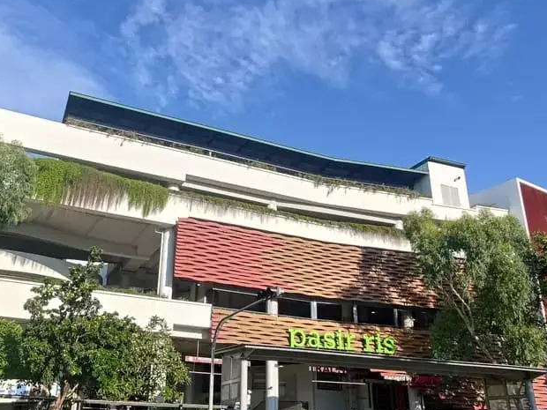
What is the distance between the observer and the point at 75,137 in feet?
101

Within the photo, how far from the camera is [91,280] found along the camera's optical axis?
791 inches

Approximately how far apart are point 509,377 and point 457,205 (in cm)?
1629

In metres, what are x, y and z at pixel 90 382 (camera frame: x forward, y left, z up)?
(18.62, 6.37, -6.16)

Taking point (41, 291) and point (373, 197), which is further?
point (373, 197)

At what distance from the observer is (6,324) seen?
72.2ft

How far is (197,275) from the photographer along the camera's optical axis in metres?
30.2

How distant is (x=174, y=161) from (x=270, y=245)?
7.65m

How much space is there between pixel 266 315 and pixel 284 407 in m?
8.26

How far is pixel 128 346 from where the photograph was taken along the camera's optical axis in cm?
1946

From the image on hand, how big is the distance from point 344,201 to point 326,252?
548 cm

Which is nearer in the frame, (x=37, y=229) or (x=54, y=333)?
(x=54, y=333)

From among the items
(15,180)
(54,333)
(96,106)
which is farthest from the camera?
(96,106)

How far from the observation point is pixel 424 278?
32986mm

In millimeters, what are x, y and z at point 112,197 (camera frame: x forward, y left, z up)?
(29280, 8714, 404)

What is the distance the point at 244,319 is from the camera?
30593 mm

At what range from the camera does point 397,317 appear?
121ft

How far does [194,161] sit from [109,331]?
16781 millimetres

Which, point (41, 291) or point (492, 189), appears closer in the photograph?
point (41, 291)

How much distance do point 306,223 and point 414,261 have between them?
7659 millimetres

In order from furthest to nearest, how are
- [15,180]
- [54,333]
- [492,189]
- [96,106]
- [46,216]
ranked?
1. [492,189]
2. [96,106]
3. [46,216]
4. [15,180]
5. [54,333]

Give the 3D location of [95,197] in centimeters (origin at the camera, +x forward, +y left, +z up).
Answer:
(2882, 949, 35)

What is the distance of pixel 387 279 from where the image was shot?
3634 centimetres
